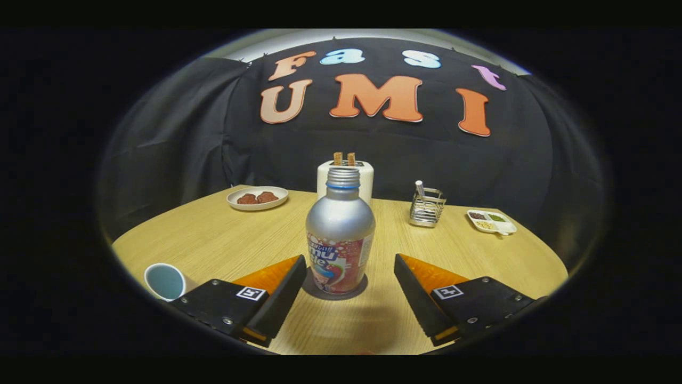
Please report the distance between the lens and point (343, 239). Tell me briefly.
Maybe 5.7 in.
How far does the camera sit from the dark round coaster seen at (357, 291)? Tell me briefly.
7.6 in from the camera.
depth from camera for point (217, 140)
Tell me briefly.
The depth is 27.2 in.
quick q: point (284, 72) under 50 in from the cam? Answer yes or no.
yes
